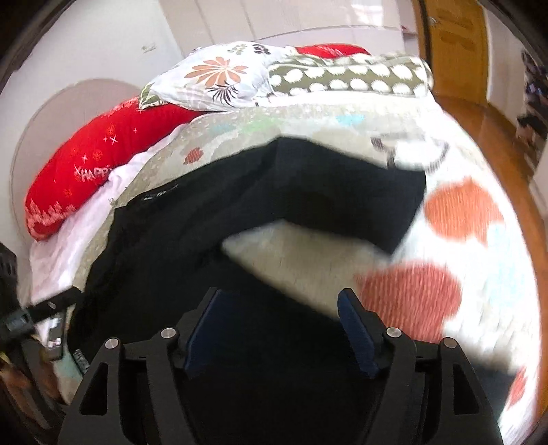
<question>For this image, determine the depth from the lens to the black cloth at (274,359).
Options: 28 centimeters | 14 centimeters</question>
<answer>14 centimeters</answer>
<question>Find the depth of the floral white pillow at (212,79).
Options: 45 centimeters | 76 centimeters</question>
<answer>45 centimeters</answer>
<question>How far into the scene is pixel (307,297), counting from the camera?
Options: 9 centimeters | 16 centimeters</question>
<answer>16 centimeters</answer>
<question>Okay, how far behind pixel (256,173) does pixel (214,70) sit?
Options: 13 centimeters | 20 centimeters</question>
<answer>20 centimeters</answer>
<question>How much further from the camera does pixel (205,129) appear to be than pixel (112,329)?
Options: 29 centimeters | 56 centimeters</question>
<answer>29 centimeters</answer>
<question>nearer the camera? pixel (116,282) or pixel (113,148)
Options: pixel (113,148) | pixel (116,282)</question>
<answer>pixel (116,282)</answer>
